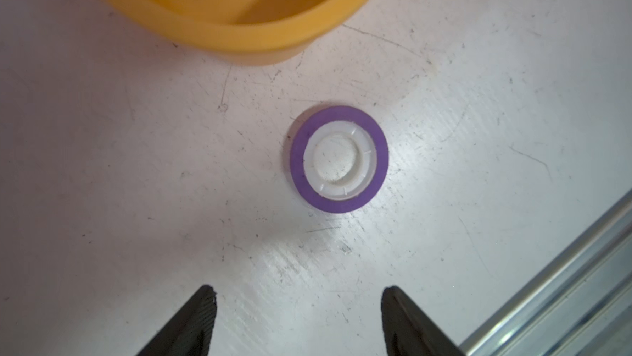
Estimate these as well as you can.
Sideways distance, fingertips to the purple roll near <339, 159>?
right: 0.023m
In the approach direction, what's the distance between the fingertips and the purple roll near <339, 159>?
0.057m
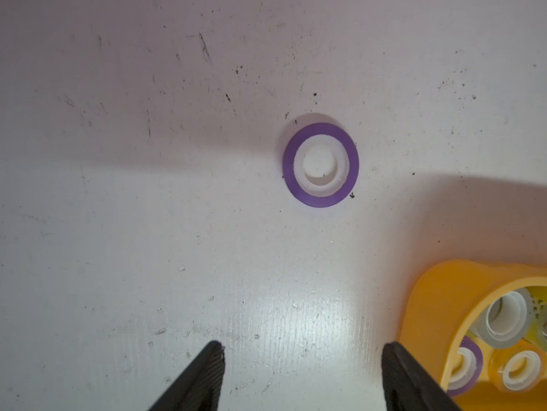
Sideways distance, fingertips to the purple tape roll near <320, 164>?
right: 0.015m
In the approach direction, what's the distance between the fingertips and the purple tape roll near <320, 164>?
0.111m
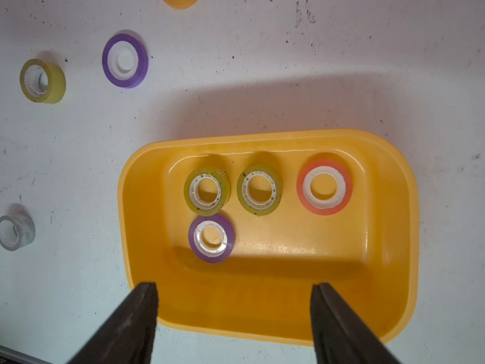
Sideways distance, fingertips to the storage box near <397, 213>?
right: 0.126m
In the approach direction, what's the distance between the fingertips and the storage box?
0.096m
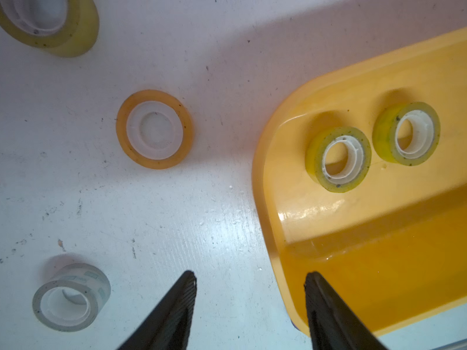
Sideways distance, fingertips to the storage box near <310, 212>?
right: 0.057m
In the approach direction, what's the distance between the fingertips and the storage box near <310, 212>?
0.084m
